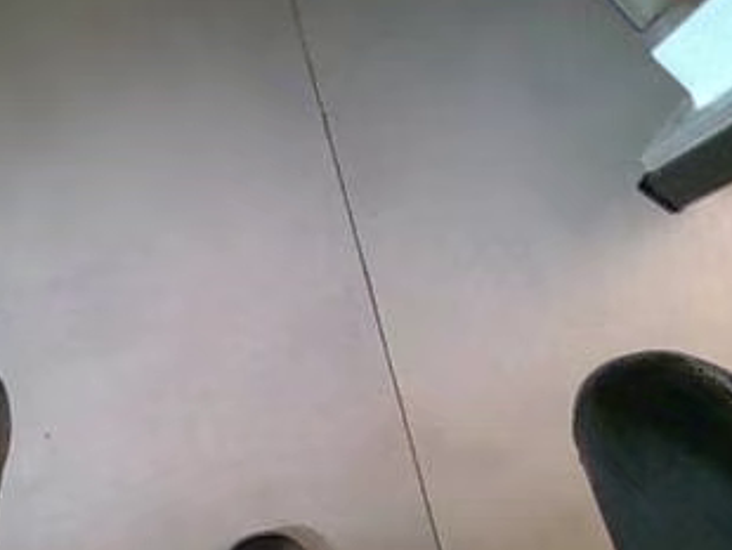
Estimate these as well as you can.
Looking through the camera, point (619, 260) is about 0.710 m away.
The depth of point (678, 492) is 0.086 m.
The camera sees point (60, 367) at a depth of 0.649 m.
